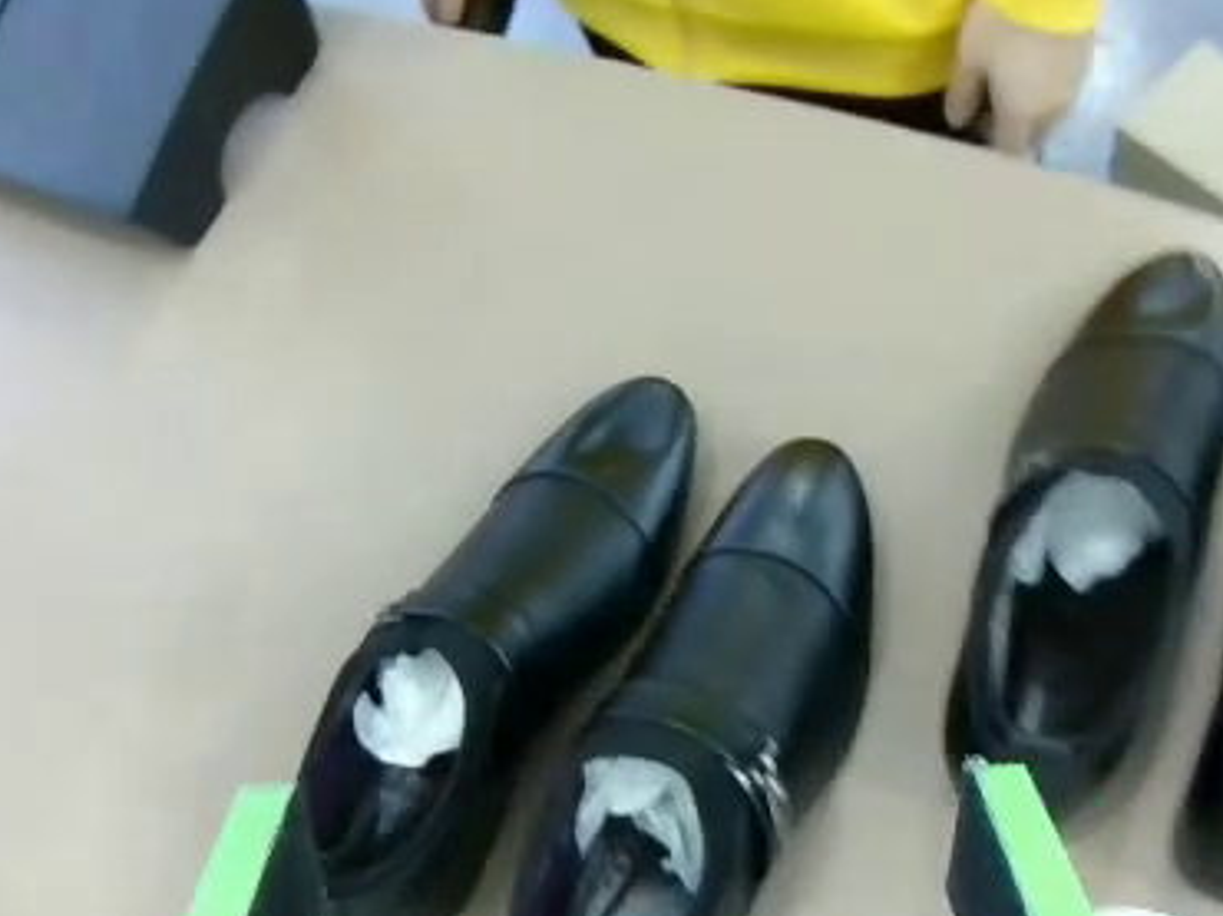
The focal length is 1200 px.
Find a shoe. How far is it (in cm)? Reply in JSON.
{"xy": [695, 768], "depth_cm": 40.1}
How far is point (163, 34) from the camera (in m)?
0.645
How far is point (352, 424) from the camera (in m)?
0.604
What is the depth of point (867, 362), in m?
0.553
